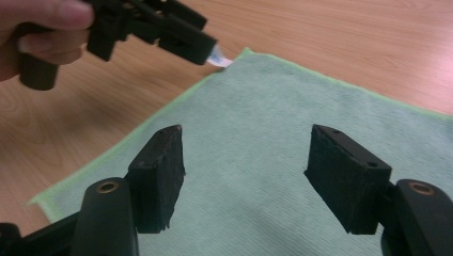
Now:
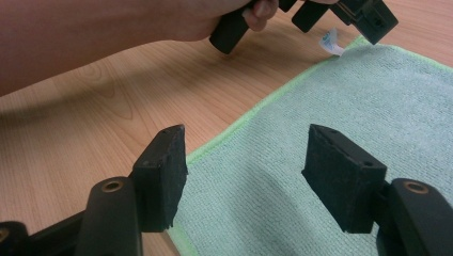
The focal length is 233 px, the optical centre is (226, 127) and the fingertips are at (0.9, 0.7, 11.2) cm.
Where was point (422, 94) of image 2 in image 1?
[282, 92]
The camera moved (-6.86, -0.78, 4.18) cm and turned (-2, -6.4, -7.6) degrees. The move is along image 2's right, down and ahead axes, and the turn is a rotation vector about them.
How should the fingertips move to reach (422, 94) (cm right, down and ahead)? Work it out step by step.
Same point in image 1: (282, 92)
Lens distortion: small
With the camera's turn undone = (282, 92) rotated by (2, 6.4, 7.6) degrees = (316, 92)
Disparity in x = 316 - 422 = -106 px
Pixels from centre = 316 - 226 = 90 px
Depth = (focal length · move right - pixels from centre · move ahead) / disparity = (233 · (-6.86) - 90 · 4.18) / (-106) = (-1598.38 - 376.2) / (-106) = -1974.58 / (-106) = 18.6 cm
Right of the camera ≈ 15.8 cm
Down from the camera ≈ -2.7 cm
From the fingertips = (right, down, depth) - fingertips = (15.8, -2.7, 18.6) - (0.9, 0.7, 11.2) = (14.9, -3.4, 7.4) cm
Between the fingers? no
